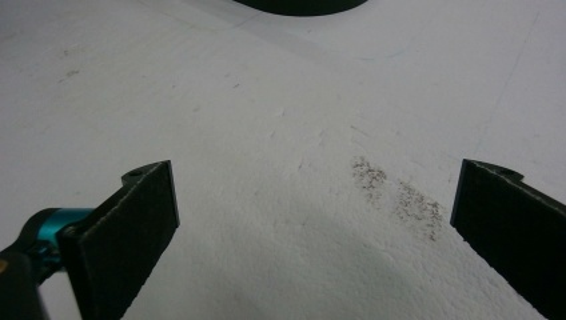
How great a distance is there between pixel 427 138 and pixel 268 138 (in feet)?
0.301

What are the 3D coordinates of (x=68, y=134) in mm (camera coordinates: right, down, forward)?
(-131, -16, 177)

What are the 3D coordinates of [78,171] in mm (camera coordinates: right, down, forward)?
(-113, 7, 159)

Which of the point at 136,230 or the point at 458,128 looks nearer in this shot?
the point at 136,230

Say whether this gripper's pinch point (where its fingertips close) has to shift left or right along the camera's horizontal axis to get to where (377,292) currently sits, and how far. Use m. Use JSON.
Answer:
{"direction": "right", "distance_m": 0.030}

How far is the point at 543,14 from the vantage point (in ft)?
0.810

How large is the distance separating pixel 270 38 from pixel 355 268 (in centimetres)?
18.9

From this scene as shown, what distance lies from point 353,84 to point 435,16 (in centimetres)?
12.5

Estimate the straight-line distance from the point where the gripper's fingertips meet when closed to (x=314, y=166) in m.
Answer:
0.045

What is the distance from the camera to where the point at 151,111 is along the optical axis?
18.7 centimetres

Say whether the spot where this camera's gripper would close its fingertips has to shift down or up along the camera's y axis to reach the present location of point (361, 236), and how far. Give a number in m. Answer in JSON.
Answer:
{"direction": "down", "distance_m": 0.029}

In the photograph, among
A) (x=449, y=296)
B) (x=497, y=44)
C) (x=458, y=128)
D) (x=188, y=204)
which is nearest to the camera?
(x=449, y=296)

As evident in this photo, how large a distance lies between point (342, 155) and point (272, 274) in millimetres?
74

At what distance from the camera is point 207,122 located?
18.0 cm

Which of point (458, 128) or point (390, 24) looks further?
point (390, 24)

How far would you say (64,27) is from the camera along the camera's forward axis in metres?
0.257

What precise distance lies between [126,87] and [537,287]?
231 millimetres

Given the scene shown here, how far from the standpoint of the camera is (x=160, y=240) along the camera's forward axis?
0.275ft

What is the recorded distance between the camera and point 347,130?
0.173 metres

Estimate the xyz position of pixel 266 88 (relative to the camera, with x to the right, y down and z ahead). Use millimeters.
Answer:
(-11, -48, 197)

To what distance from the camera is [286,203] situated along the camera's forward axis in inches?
5.65

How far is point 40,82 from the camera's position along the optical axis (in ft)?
0.688

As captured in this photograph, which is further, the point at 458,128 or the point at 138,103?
the point at 138,103

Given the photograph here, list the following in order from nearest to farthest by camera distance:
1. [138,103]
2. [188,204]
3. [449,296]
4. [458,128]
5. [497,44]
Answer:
[449,296] < [188,204] < [458,128] < [138,103] < [497,44]

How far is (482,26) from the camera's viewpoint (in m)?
0.239

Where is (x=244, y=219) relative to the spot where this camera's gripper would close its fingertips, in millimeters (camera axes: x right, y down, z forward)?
(-27, 22, 27)

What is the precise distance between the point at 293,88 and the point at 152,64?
11.0 cm
